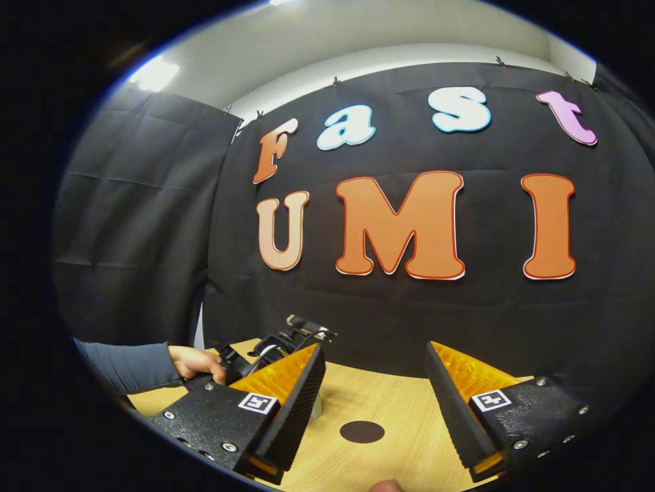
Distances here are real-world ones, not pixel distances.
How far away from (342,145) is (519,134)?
0.544 meters

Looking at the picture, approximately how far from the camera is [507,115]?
331mm

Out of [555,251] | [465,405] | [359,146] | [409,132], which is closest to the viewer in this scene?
[465,405]

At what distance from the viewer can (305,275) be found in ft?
2.275

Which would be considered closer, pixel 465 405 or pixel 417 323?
pixel 465 405

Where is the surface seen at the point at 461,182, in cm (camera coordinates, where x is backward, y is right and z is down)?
(-42.2, 30.7, -17.5)

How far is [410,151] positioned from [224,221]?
2.738 ft

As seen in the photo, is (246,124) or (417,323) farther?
(246,124)

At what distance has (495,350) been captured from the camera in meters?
0.358

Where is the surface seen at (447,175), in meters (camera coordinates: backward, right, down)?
(-0.443, 0.282, -0.200)

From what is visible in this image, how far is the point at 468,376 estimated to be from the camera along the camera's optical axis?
3.03 inches

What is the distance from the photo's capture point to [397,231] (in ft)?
1.678

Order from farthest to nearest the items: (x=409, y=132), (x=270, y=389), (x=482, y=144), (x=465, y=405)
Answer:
(x=409, y=132) > (x=482, y=144) > (x=270, y=389) > (x=465, y=405)

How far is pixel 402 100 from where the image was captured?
1.726 feet

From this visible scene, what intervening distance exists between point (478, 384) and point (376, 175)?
22.80 inches

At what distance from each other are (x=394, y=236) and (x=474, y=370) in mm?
457

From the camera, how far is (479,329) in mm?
391

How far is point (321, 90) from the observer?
2.476ft

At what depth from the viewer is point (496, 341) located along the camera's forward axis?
361mm

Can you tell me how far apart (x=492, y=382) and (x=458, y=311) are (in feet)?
1.435

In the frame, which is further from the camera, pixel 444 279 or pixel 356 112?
pixel 356 112

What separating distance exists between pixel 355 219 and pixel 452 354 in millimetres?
506

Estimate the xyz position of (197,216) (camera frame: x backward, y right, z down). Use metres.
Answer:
(-0.893, -0.628, -0.160)
